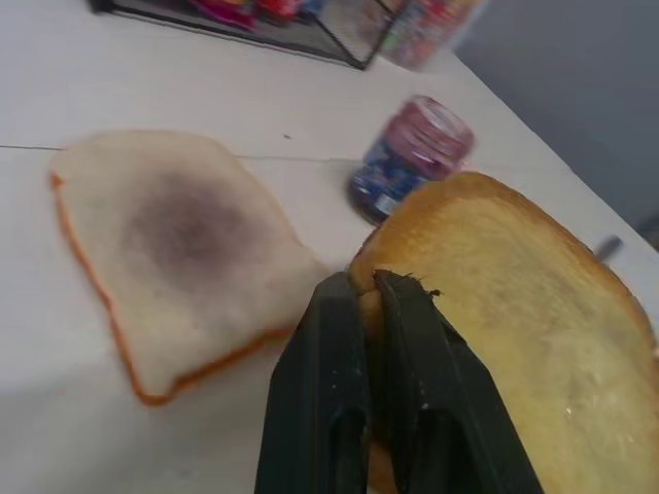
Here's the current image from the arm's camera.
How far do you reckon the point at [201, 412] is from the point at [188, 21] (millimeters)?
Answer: 336 millimeters
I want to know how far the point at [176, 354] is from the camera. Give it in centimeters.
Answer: 15.1 centimeters
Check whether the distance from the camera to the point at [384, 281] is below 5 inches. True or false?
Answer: true
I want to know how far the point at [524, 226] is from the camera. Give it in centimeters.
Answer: 15.3 centimeters
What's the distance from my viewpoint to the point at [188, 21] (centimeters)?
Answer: 35.2 centimeters
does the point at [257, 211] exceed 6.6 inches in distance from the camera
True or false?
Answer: true
